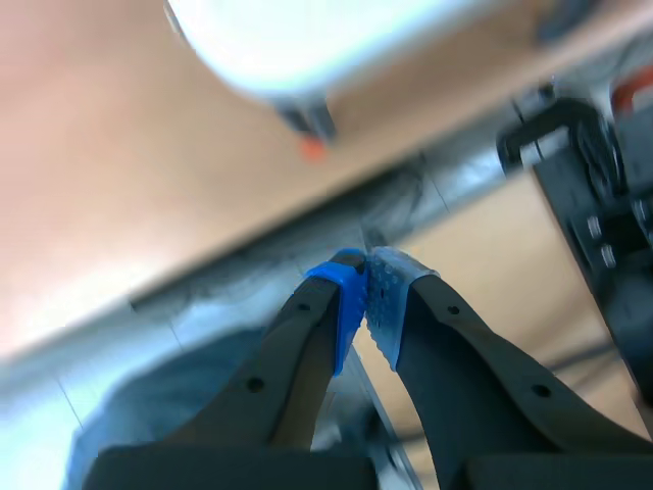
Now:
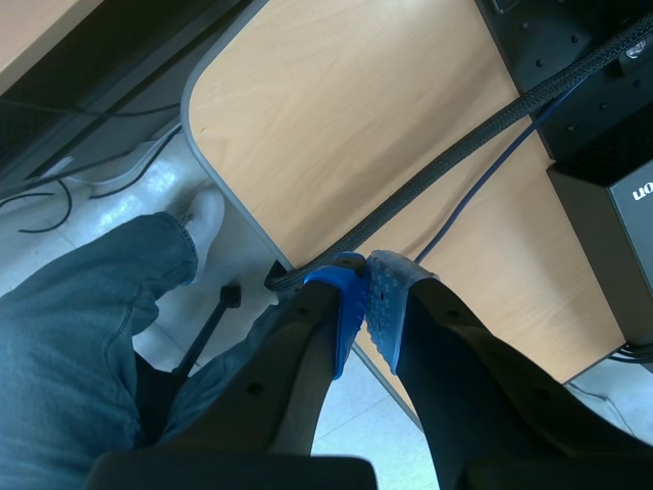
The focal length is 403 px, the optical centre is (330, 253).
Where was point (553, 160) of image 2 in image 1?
[642, 395]
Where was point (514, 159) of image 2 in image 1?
[604, 387]
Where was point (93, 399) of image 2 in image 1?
out of view
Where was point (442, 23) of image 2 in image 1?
[549, 273]
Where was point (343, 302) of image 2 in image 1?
on the gripper
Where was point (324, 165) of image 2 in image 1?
hidden
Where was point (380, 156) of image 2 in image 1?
hidden
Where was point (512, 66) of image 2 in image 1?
[605, 314]
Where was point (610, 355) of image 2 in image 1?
out of view
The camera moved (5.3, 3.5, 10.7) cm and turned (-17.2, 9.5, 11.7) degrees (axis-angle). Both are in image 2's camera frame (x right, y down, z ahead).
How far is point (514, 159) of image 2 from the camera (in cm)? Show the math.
Match in image 1: (604, 387)
Lens distortion: small
With the camera's turn undone = (604, 387) rotated by (17.2, -9.5, -11.7) degrees = (516, 212)
Parallax in y = 212 − 159 = 53 px
Pixels from centre = 212 − 253 = -41 px
Depth = (focal length × move down − pixels from centre × move ahead) / parallax = (403 × 3.5 − (-41) × 10.7) / 53 = (1410.5 − (-438.7)) / 53 = 1849.2 / 53 = 34.9 cm
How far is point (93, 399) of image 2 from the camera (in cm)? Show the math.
Match in image 1: out of view, so can't triangulate
Estimated depth ≈ 64.2 cm
